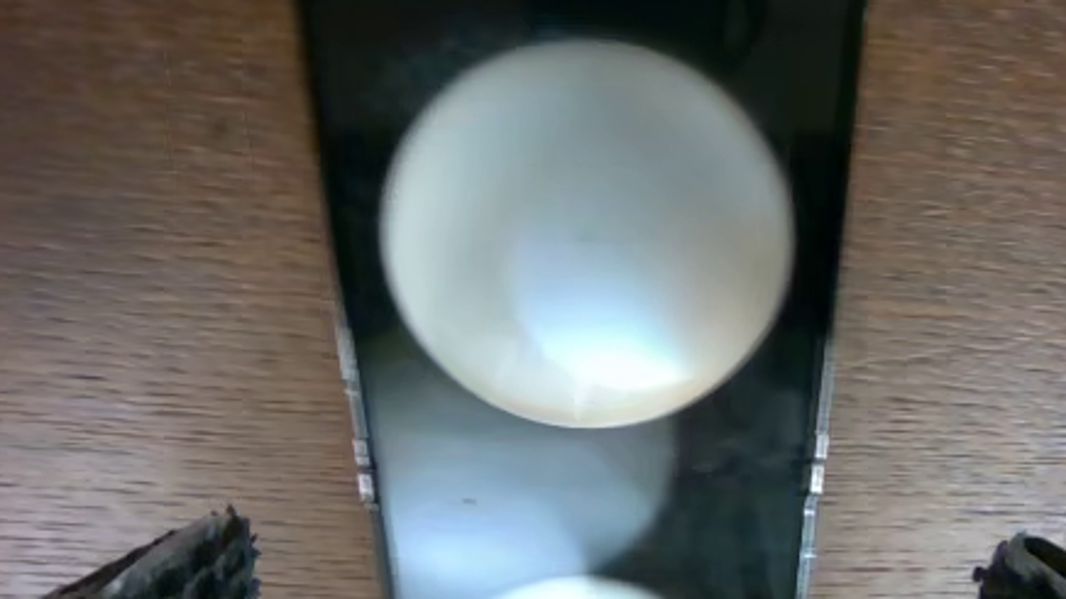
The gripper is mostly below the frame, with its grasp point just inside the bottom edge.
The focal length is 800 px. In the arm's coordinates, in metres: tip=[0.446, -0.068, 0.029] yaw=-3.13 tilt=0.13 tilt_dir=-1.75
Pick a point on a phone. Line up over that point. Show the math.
Phone: pixel (597, 548)
Spot straight below the gripper: (625, 447)
Gap right in the image ≈ -0.005 m
Gap up in the image ≈ -0.020 m
Image right, in the arm's axes = (cos(yaw), sin(yaw)) = (cos(-3.13), sin(-3.13)) = (-1.000, -0.012)
Image up, in the arm's axes = (-sin(yaw), cos(yaw)) = (0.012, -1.000)
Move = gap right * image right + gap up * image up = -0.005 * (-1.000, -0.012) + (-0.020) * (0.012, -1.000) = (0.005, 0.020) m
New position = tip + move = (0.446, -0.068) + (0.005, 0.020) = (0.451, -0.048) m
Length of the move = sqrt(0.005^2 + 0.020^2) = 0.021 m
Already lined up (within 0.02 m)? 0.021 >= 0.02, so no
